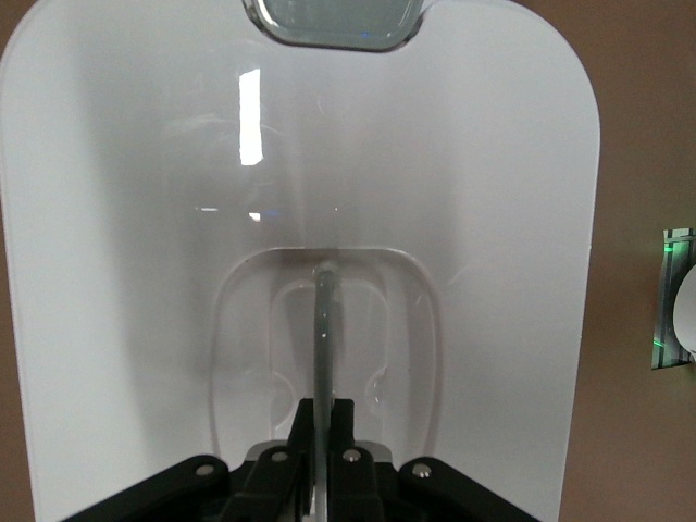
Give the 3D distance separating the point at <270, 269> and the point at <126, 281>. around 0.057 m
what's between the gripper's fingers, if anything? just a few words a clear, narrow upright bar
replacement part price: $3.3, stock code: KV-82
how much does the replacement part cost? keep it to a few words $3.3
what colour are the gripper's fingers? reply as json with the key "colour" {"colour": "black"}
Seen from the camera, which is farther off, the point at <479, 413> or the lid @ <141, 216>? the point at <479, 413>
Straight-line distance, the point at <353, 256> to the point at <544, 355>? around 0.099 m
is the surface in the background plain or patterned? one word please plain
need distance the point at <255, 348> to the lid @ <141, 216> around 0.070 m
